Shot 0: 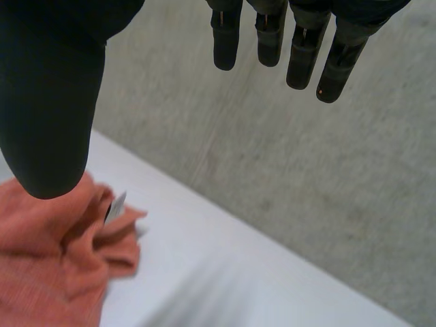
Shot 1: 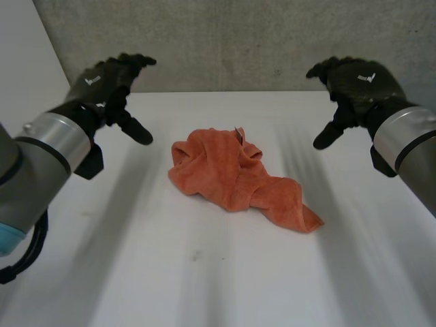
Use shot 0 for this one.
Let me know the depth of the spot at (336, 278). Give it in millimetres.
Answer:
Approx. 627 millimetres
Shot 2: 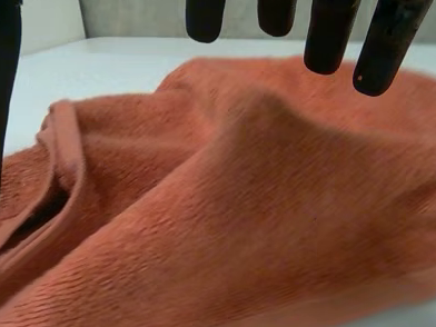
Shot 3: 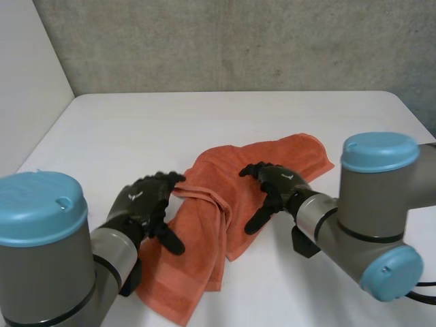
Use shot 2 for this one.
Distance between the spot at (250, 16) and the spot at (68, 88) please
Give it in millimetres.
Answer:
Approx. 332 millimetres
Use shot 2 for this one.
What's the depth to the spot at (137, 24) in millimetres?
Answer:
Approx. 866 millimetres
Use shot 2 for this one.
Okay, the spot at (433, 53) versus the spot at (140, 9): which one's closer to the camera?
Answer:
The spot at (433, 53)
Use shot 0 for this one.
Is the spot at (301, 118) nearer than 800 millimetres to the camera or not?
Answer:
Yep
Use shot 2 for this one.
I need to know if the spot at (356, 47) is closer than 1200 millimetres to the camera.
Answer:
Yep
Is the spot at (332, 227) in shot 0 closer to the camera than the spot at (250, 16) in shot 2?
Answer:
Yep
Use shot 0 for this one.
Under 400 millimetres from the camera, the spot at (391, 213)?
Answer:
Nope
